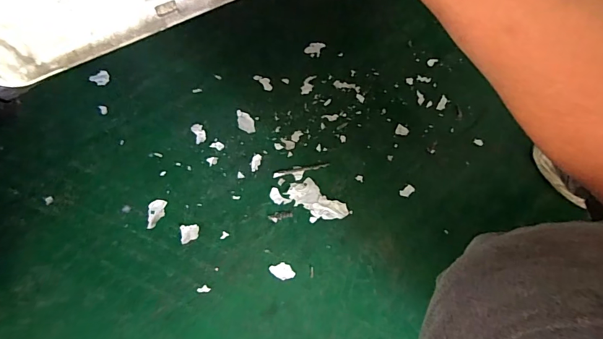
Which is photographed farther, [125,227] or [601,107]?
[125,227]

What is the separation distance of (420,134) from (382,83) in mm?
135

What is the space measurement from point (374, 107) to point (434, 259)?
0.300 m

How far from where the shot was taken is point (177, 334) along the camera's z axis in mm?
550

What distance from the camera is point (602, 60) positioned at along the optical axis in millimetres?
223

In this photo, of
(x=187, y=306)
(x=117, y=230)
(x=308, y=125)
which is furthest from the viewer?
(x=308, y=125)

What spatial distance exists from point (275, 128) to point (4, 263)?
1.617ft

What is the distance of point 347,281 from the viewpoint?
22.40 inches

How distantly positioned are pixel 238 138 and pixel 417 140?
0.323 metres

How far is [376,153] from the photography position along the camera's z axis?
67.9 centimetres

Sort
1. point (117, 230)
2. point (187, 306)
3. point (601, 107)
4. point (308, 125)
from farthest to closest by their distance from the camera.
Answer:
point (308, 125), point (117, 230), point (187, 306), point (601, 107)

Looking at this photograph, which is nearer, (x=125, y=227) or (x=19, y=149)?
(x=125, y=227)

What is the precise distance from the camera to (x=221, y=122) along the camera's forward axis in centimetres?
72.8

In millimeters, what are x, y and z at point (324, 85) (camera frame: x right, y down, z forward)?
(46, -167, 761)

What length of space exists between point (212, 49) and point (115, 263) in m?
0.455

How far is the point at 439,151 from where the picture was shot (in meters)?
0.677

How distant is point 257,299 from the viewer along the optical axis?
1.859 ft

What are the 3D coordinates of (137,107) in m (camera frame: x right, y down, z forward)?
(-0.321, -0.121, 0.755)

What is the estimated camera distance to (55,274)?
59.7cm

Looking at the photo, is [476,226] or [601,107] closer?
[601,107]

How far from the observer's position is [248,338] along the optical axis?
21.25 inches

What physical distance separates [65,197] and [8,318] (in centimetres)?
19.9

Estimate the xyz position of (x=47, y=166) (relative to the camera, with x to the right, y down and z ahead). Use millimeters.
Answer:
(-458, -6, 697)
